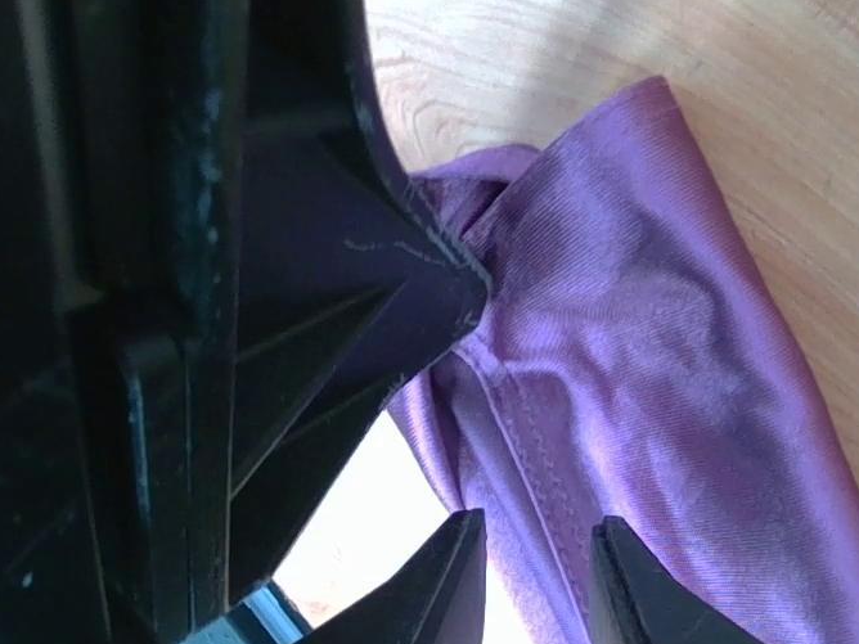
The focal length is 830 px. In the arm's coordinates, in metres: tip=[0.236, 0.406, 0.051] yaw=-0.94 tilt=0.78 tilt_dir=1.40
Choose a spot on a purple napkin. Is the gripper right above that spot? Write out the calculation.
Purple napkin: pixel (625, 402)
Going straight down, the gripper lands at: (601, 485)
Error right in the picture ≈ 0.006 m
Error up in the picture ≈ 0.019 m
Picture right, in the arm's axes = (cos(yaw), sin(yaw)) = (cos(-0.94), sin(-0.94)) = (0.590, -0.808)
Picture up, in the arm's axes = (-sin(yaw), cos(yaw)) = (0.808, 0.590)
Move = error right * picture right + error up * picture up = 0.006 * (0.590, -0.808) + 0.019 * (0.808, 0.590) = (0.019, 0.006) m
Target = tip + move = (0.236, 0.406) + (0.019, 0.006) = (0.255, 0.412) m
Length of the move = sqrt(0.019^2 + 0.006^2) = 0.01992 m
Lined up (within 0.02 m)? 0.01992 < 0.02, so yes
